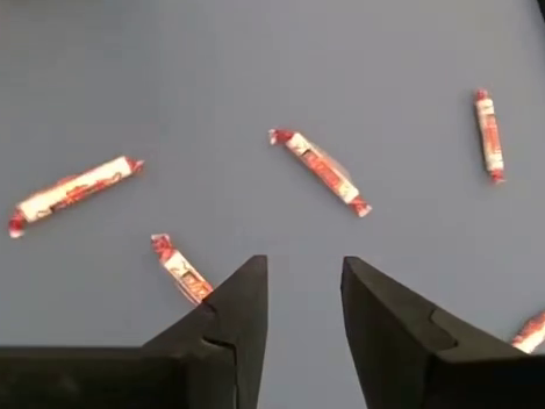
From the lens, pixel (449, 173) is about 318 millimeters away.
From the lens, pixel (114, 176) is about 227 millimeters away.
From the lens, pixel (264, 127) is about 272 millimeters away.
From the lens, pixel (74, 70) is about 239 millimeters away.
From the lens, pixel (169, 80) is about 257 millimeters away.
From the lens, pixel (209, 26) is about 273 millimeters away.
